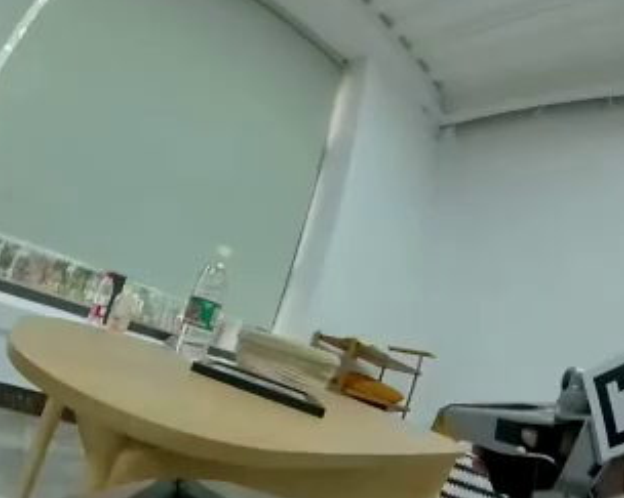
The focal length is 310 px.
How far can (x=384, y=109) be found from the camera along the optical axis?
243.4cm

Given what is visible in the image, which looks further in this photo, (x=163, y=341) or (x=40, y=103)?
(x=163, y=341)

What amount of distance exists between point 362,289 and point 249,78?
1.441 m

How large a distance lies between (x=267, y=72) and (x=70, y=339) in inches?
80.39

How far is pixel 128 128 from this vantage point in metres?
1.294

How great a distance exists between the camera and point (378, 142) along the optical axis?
2.312 metres

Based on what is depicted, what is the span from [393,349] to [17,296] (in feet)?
7.456

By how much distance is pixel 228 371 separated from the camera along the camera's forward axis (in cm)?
45.6

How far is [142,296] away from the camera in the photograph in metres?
1.307

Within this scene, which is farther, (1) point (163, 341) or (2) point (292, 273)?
(2) point (292, 273)

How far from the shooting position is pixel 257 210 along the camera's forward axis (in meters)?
1.797

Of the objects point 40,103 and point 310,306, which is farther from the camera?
point 310,306

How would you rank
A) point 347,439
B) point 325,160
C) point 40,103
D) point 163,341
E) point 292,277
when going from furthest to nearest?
point 325,160 → point 292,277 → point 163,341 → point 40,103 → point 347,439

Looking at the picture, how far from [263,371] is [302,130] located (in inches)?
72.07

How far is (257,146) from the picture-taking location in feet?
6.010

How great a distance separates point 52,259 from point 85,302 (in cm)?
25.8

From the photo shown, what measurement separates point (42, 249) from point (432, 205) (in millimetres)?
2835

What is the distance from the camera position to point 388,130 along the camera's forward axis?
243.7cm

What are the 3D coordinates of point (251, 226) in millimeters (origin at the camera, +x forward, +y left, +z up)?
(1758, 326, 131)

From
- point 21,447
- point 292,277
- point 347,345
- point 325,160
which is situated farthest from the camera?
point 325,160

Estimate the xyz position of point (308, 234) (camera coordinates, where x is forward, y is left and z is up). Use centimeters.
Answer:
(201.7, 1.8, 8.8)

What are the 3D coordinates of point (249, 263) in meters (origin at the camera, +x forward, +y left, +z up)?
(1.734, 0.337, -0.074)

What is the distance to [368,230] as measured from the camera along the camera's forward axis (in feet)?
7.022
